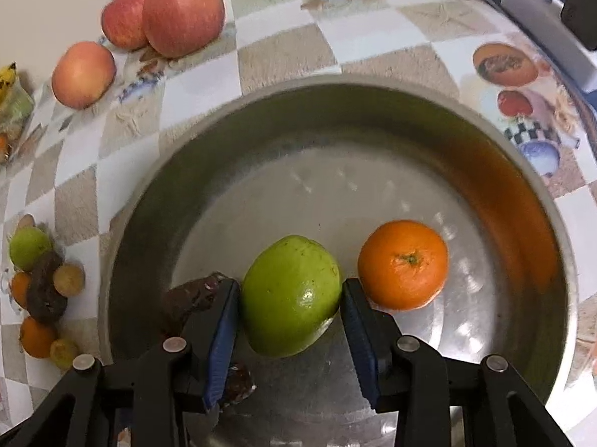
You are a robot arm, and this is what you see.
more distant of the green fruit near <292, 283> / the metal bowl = the metal bowl
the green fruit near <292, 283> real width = 0.037 m
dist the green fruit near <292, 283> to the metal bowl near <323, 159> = 0.080 m
